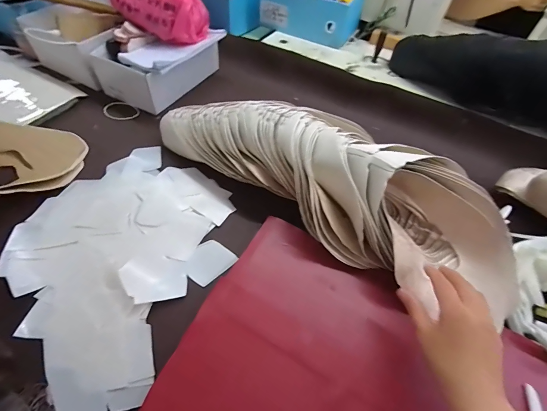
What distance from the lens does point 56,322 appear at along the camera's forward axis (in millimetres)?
365

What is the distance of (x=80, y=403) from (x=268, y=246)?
282 millimetres

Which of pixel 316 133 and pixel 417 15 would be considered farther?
pixel 417 15

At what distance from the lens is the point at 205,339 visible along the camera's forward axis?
34.8cm

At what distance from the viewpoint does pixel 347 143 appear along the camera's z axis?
1.351 feet

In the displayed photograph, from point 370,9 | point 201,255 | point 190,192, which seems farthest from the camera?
point 370,9

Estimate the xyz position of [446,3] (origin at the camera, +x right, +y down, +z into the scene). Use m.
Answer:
(0.426, -0.498, 0.710)

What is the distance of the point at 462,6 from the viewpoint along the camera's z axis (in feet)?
2.87

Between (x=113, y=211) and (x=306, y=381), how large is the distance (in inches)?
14.77

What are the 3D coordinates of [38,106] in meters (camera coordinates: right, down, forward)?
(-0.501, -0.210, 0.613)

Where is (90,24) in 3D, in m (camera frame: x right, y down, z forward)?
(-0.407, -0.401, 0.640)

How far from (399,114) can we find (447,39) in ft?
0.54

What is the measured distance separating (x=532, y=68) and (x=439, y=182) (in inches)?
13.31

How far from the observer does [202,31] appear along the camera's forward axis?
65.0 centimetres

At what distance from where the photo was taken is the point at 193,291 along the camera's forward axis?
40.4cm

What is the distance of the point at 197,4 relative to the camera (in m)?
0.61

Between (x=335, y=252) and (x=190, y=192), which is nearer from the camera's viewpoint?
(x=335, y=252)

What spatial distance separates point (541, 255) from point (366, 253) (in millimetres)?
240

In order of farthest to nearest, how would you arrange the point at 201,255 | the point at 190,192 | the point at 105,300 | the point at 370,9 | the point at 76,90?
the point at 370,9, the point at 76,90, the point at 190,192, the point at 201,255, the point at 105,300

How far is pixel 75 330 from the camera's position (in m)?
0.36

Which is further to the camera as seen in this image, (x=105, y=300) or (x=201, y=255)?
(x=201, y=255)

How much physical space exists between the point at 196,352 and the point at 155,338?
58 mm

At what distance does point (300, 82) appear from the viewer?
697mm
